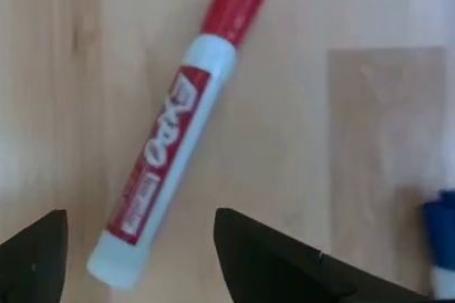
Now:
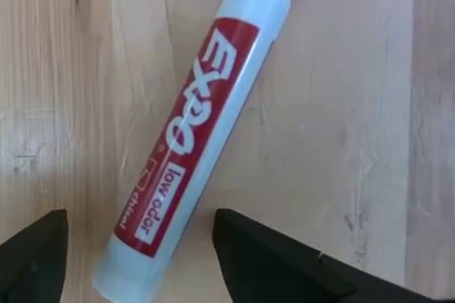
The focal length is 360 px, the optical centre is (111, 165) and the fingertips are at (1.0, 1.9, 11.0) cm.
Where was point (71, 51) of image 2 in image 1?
[70, 86]
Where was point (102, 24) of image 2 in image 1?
[95, 66]
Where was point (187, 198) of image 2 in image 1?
[161, 199]
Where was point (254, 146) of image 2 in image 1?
[211, 160]
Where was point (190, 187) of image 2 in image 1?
[164, 191]
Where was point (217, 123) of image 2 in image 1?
[181, 141]
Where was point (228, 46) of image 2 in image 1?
[190, 87]
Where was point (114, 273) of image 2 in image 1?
[106, 259]
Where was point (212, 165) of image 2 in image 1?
[178, 172]
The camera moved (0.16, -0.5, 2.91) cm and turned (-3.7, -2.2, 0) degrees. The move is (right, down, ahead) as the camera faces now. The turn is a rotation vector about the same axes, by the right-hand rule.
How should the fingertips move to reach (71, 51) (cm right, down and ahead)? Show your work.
Match in image 1: (70, 86)
Lens distortion: small
Corrected for the turn = (70, 86) rotated by (3.7, 2.2, 0) degrees = (83, 62)
Disparity in x = 83 − 71 = 12 px
Pixels from centre = 83 − 111 = -28 px
Depth = (focal length × move right − pixels from centre × move ahead) ÷ disparity = (360 × 0.16 − (-28) × 2.91) ÷ 12 = (57.6 − (-81.48)) ÷ 12 = 139.08 ÷ 12 = 11.6 cm
Right of the camera = (x − centre x) × depth ÷ focal length = (71 − 111) × 11.6 ÷ 360 = -1.3 cm
Down from the camera = (y − centre y) × depth ÷ focal length = (51 − 165) × 11.6 ÷ 360 = -3.7 cm
Offset = (right, down, depth) − fingertips = (-1.3, -3.7, 11.6) − (1.0, 1.9, 11.0) = (-2.3, -5.6, 0.6) cm
Between the fingers? no
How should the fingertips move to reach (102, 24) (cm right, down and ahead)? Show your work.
Match in image 1: (95, 66)
Lens distortion: small
Corrected for the turn = (95, 66) rotated by (3.7, 2.2, 0) degrees = (109, 41)
Disparity in y = 41 − 24 = 17 px
Pixels from centre = 41 − 165 = -124 px
Depth = (focal length × move down − pixels from centre × move ahead) ÷ disparity = (360 × (-0.5) − (-124) × 2.91) ÷ 17 = (-180 − (-360.84)) ÷ 17 = 180.84 ÷ 17 = 10.6 cm
Right of the camera = (x − centre x) × depth ÷ focal length = (102 − 111) × 10.6 ÷ 360 = -0.3 cm
Down from the camera = (y − centre y) × depth ÷ focal length = (24 − 165) × 10.6 ÷ 360 = -4.2 cm
Offset = (right, down, depth) − fingertips = (-0.3, -4.2, 10.6) − (1.0, 1.9, 11.0) = (-1.3, -6.1, -0.4) cm
Between the fingers? no
